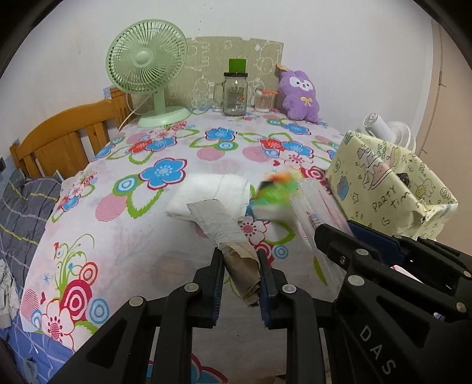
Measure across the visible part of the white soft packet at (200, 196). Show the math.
Physical span ≈ 9.3 cm
Edges: (172, 196), (249, 197)
Span in pixels = √((249 - 172)² + (197 - 196)²) = 77 px
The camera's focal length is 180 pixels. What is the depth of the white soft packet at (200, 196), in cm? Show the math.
Distance from the camera = focal length × physical span / span in pixels = 180 × 9.3 / 77 = 21.7 cm
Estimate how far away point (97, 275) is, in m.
0.145
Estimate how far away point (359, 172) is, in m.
0.183
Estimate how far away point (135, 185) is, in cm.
25.6
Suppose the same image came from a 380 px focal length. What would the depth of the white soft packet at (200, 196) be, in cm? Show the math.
Distance from the camera = focal length × physical span / span in pixels = 380 × 9.3 / 77 = 45.9 cm
